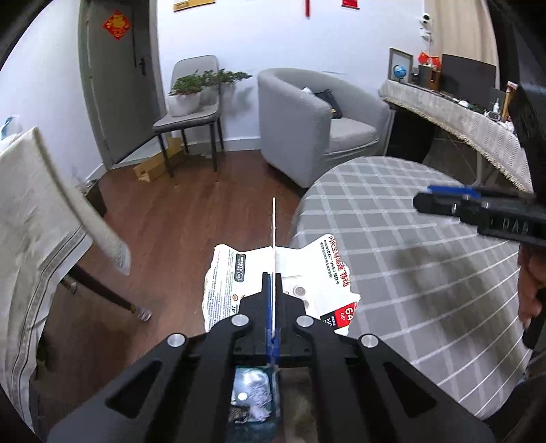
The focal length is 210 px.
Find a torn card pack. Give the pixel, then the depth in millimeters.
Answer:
[273, 283], 108 millimeters

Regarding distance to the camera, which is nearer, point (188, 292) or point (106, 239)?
point (106, 239)

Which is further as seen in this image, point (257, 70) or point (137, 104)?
point (137, 104)

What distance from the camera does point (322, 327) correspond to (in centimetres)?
7.3

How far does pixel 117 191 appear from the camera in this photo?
1315 mm

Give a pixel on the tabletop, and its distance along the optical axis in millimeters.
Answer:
(427,273), 186 millimeters

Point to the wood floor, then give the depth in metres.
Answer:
(177,239), 0.949 metres

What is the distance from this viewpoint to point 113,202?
1.211m

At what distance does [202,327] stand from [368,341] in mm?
712

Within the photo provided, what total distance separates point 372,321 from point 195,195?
3.968 feet

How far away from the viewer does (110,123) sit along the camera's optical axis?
4.898 ft

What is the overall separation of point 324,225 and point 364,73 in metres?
1.666

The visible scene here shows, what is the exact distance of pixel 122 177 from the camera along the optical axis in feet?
4.850

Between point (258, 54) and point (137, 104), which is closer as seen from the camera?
point (258, 54)

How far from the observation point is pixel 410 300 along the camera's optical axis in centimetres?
16.5

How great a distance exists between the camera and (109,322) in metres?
0.607

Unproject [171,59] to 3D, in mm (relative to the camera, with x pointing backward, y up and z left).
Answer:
(-1060, 1256, 754)

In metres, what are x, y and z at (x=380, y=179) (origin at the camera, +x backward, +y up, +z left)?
(-0.325, 0.081, -0.190)

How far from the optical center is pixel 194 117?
1043 mm

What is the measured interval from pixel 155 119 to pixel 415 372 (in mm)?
2961
